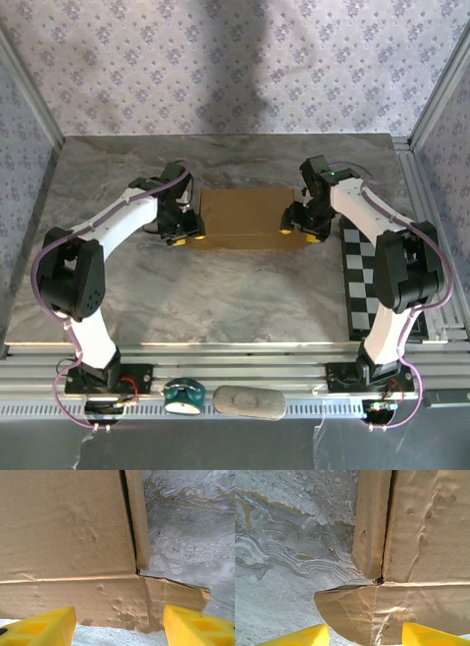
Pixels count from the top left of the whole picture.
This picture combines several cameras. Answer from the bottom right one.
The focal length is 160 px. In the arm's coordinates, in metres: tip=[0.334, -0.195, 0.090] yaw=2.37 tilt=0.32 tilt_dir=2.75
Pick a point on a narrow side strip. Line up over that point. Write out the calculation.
Narrow side strip: at (371, 520)
Where the gripper would land: (358, 618)
Error right in the picture ≈ 0.012 m
Error up in the picture ≈ 0.059 m
Picture right, in the arm's axes = (cos(yaw), sin(yaw)) = (cos(2.37), sin(2.37)) = (-0.717, 0.697)
Picture up, in the arm's axes = (-sin(yaw), cos(yaw)) = (-0.697, -0.717)
Move = error right × picture right + error up × picture up = 0.012 × (-0.717, 0.697) + 0.059 × (-0.697, -0.717) = (-0.050, -0.034) m
Goal = tip + move = (0.334, -0.195) + (-0.050, -0.034) = (0.284, -0.229) m
Distance to move = √((-0.050)² + (-0.034)²) = 0.060 m
Lined up before moving (within 0.02 m)? 0.060 ≥ 0.02, so no
